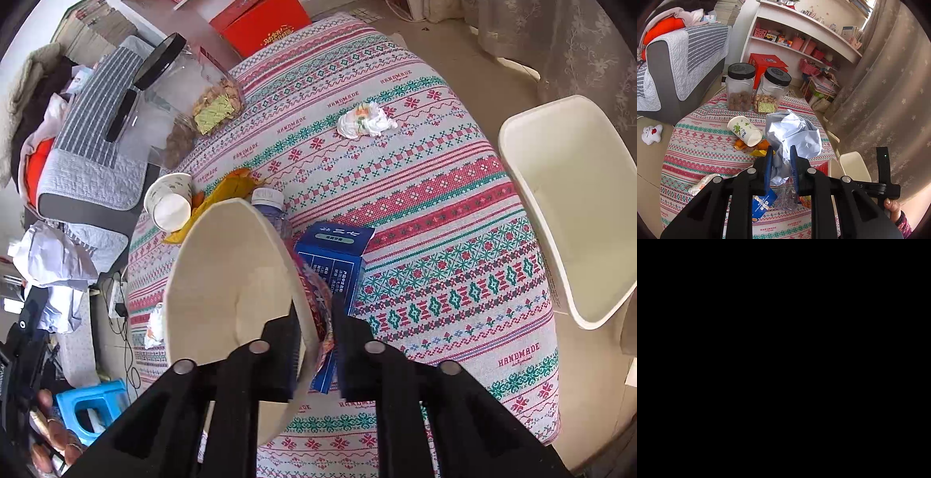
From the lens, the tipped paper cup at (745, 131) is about 275 millimetres away.
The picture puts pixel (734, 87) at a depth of 318 millimetres.
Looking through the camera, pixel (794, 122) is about 120 millimetres away.
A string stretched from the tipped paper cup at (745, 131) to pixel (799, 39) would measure 982 millimetres.
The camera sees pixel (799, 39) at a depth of 823 millimetres.
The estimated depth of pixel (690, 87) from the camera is 398 millimetres.
